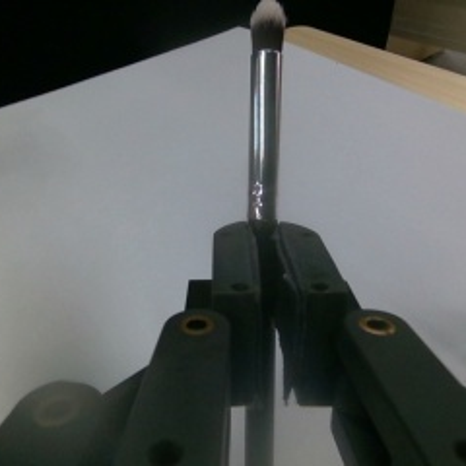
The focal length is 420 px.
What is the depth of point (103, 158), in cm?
36.0
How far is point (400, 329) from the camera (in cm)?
6.8
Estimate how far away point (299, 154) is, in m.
0.326
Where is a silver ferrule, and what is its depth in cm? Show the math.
Location: (265, 82)
Endpoints: (263, 220), (266, 51)
Size in pixels = √((266 − 263)² + (220 − 51)²) = 169 px
True size ≈ 3.3 cm
Depth = focal length × true size / size in pixels = 420 × 3.3 / 169 = 8.2 cm
